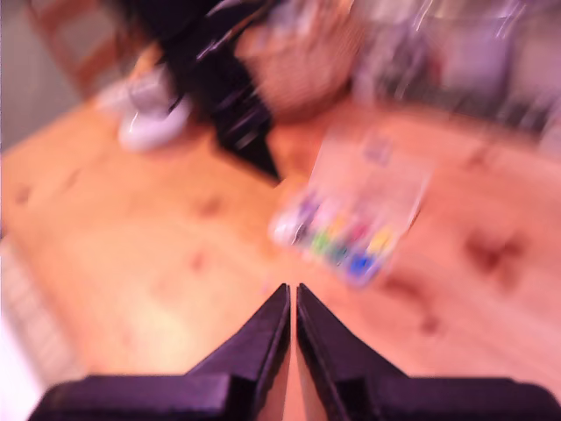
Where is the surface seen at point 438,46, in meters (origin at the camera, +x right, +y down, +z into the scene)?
(0.173, -0.188, 0.454)

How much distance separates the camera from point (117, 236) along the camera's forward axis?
509mm

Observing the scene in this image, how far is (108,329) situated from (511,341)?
366 millimetres

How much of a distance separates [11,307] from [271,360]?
498mm

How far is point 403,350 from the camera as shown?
0.315 metres

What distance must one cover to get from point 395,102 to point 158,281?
0.380 meters

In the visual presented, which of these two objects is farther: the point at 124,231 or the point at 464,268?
the point at 124,231

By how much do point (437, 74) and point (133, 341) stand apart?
1.462ft

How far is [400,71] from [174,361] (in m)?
0.429

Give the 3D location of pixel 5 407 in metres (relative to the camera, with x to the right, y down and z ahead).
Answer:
(-0.255, 0.177, 0.357)

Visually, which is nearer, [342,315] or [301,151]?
[342,315]

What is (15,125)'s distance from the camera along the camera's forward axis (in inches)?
62.75

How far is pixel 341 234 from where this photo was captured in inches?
15.82

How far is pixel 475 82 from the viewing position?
450mm

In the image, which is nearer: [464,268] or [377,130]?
[464,268]

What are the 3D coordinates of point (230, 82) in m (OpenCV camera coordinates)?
(-0.044, -0.104, 0.318)

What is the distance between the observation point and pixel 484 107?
0.446 m

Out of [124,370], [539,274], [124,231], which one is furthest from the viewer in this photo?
[124,231]

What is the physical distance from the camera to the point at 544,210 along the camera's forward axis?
0.375 meters

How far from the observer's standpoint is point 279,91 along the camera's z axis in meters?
0.554

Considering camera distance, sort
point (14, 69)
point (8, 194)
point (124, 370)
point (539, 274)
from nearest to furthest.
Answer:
point (539, 274) < point (124, 370) < point (8, 194) < point (14, 69)

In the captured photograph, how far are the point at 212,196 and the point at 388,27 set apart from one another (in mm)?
303

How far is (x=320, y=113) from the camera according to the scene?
0.601m
